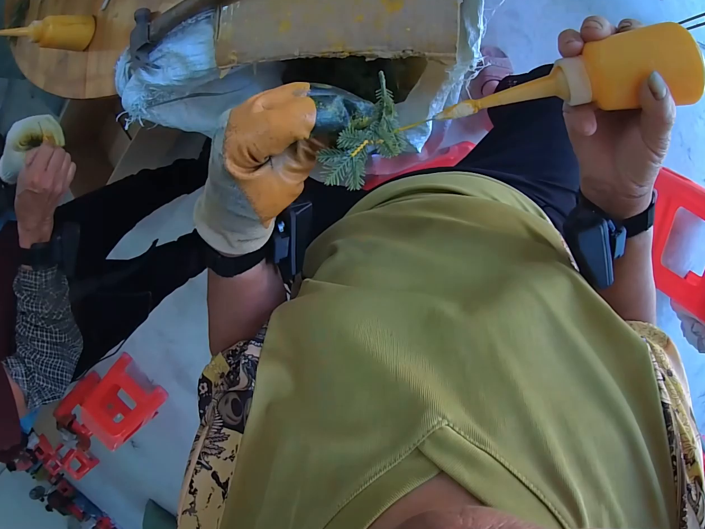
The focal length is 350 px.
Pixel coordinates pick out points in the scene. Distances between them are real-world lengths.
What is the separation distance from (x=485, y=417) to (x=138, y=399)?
2181 millimetres

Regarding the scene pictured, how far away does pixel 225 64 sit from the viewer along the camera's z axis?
0.275 meters

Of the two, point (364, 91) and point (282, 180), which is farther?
point (364, 91)

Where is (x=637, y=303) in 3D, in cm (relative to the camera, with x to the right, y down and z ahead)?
(26.3, 3.8, 23.8)

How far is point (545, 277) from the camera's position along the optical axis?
0.219 m

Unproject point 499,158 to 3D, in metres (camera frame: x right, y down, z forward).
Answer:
(0.213, -0.154, 0.454)

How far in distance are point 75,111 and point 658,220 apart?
266.8 cm

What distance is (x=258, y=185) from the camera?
209 mm

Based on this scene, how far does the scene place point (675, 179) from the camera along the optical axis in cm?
68.1

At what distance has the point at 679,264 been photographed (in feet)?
2.757

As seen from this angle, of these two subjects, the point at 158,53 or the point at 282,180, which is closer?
the point at 282,180

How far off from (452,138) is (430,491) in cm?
96.5

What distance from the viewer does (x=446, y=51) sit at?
0.745ft

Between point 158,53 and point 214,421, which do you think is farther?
point 158,53

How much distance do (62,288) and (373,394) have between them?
422mm

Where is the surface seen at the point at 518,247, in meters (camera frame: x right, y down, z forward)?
(0.138, -0.014, 0.264)

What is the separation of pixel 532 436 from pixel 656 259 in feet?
3.388

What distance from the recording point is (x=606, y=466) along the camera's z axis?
0.424ft

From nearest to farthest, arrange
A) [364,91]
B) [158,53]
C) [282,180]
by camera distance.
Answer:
[282,180] → [158,53] → [364,91]

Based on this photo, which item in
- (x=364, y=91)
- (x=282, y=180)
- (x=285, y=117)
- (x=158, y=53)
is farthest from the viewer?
(x=364, y=91)

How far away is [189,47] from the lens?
279 mm

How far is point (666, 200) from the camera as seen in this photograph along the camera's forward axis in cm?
70.1

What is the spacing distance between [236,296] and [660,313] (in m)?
1.508
